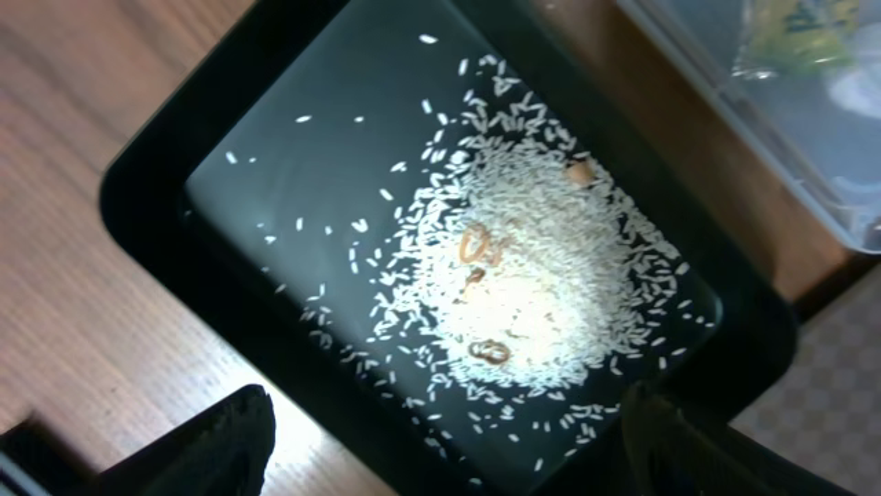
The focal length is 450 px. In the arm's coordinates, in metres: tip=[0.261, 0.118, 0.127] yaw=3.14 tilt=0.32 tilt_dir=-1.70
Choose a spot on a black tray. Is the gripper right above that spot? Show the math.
Black tray: pixel (203, 250)
Going straight down, the gripper lands at: (431, 278)
Error right in the image ≈ -0.115 m
Error up in the image ≈ 0.015 m
Image right, in the arm's axes = (cos(yaw), sin(yaw)) = (cos(3.14), sin(3.14)) = (-1.000, 0.002)
Image up, in the arm's axes = (-sin(yaw), cos(yaw)) = (-0.002, -1.000)
Move = error right × image right + error up × image up = -0.115 × (-1.000, 0.002) + 0.015 × (-0.002, -1.000) = (0.115, -0.015) m
Target = tip + move = (0.261, 0.118) + (0.115, -0.015) = (0.376, 0.103) m
Length of the move = √(0.115² + (-0.015)²) = 0.116 m
Lined up (within 0.02 m)? 0.116 ≥ 0.02, so no
